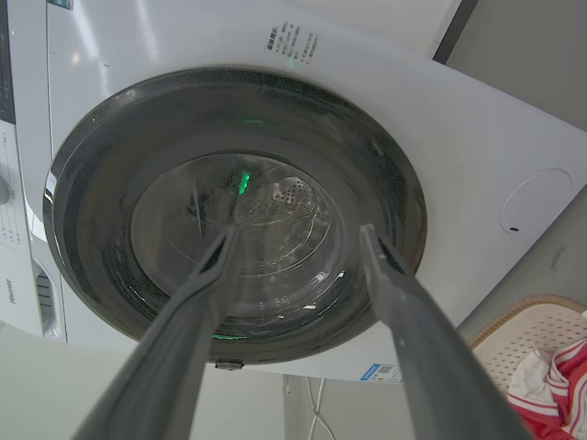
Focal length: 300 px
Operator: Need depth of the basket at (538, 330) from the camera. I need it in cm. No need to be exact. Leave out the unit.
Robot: 39
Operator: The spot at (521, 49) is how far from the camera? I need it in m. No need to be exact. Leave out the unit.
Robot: 0.60
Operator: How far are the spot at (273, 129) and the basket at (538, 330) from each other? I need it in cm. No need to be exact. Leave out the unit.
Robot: 43
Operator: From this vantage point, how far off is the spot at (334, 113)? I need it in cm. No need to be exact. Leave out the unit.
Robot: 30
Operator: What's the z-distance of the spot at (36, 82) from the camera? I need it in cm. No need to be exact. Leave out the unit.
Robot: 33
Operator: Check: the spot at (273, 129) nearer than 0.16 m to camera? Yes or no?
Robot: no
